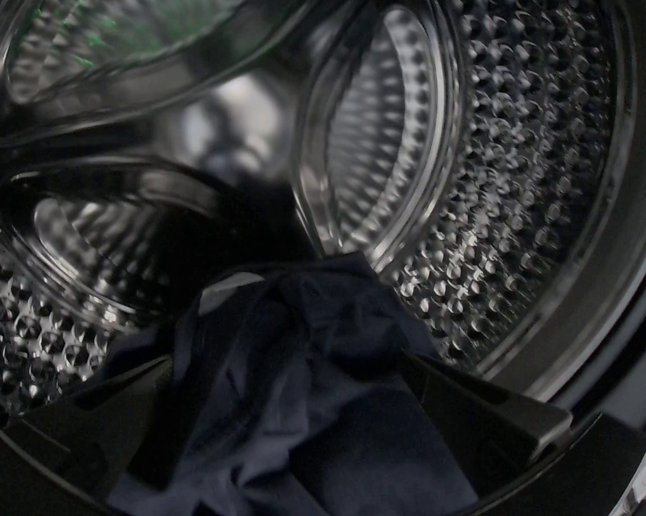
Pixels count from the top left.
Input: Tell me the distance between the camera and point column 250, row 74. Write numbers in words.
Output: Eleven centimetres.
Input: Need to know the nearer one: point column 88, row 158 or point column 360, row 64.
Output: Point column 88, row 158.
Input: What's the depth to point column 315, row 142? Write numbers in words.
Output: Sixteen centimetres.
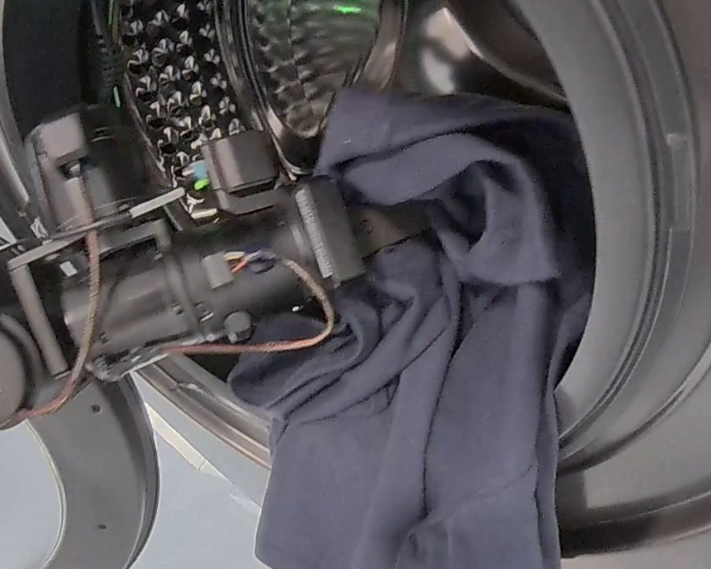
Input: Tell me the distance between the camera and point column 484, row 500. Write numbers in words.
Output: Fifteen centimetres.
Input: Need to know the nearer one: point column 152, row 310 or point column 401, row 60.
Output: Point column 152, row 310.
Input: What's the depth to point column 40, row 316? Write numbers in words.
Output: Seventeen centimetres.
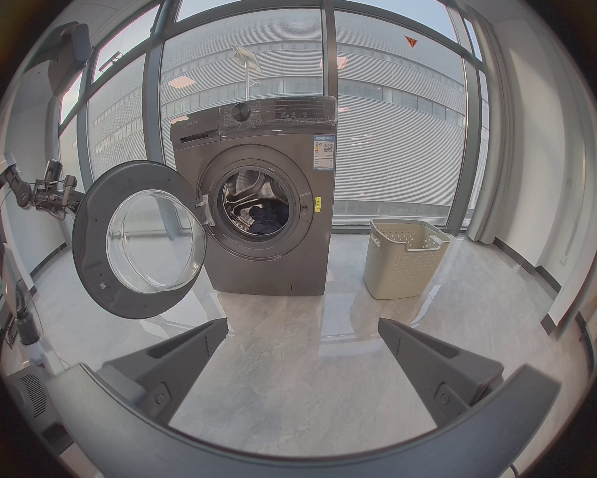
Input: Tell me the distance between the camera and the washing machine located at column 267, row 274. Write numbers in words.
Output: Seventy-two centimetres.
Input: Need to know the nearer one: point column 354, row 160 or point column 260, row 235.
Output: Point column 260, row 235.
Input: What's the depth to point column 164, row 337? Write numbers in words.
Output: Fifty-three centimetres.
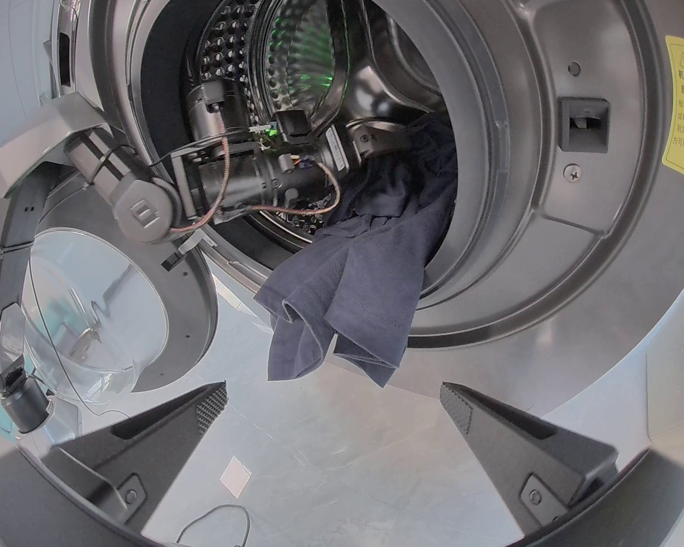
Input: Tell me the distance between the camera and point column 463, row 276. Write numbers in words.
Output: Fourteen centimetres.
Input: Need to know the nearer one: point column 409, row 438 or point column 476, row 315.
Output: Point column 476, row 315.
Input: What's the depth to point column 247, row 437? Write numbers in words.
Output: Forty-nine centimetres.
